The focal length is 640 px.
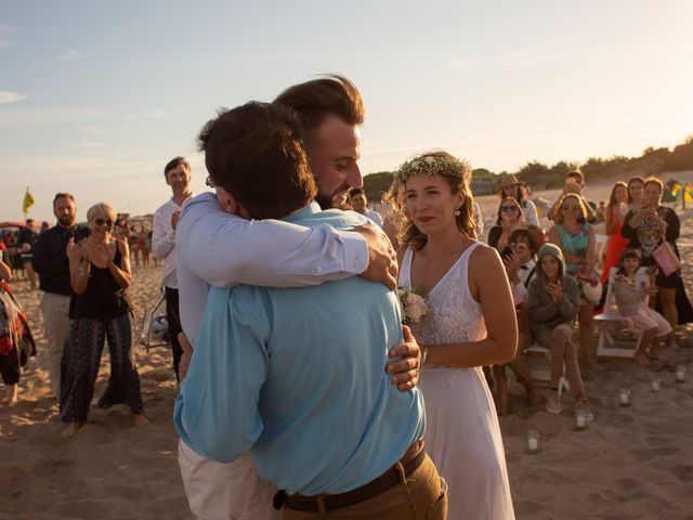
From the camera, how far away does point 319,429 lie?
4.98 ft

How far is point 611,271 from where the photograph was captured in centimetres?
834

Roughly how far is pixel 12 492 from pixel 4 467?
0.47 meters

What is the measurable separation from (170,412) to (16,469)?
159cm

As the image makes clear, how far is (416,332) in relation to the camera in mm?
3170

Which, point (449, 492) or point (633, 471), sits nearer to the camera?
point (449, 492)

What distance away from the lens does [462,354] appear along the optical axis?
284 cm

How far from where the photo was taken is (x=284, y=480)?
1.58m

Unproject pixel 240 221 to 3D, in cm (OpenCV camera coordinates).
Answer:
(-24, -9, 144)

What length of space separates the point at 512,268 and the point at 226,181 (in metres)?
5.84

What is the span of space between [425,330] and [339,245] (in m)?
1.79

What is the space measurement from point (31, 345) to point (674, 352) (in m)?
7.31

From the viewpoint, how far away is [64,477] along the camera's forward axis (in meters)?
5.06

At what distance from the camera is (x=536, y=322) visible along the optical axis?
6.54 metres

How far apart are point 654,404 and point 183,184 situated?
4949 mm

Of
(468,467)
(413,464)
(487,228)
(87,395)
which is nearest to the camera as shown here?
(413,464)

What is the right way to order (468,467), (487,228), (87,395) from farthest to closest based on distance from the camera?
(487,228)
(87,395)
(468,467)

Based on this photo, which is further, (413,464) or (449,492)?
(449,492)

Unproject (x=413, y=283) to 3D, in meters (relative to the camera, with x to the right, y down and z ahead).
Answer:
(0.35, 0.12, 3.31)

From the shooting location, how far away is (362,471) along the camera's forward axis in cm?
158

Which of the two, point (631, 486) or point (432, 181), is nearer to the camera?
point (432, 181)

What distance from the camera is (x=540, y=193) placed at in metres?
53.6

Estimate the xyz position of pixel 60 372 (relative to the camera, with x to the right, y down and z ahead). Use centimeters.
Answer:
(-292, 114, 650)
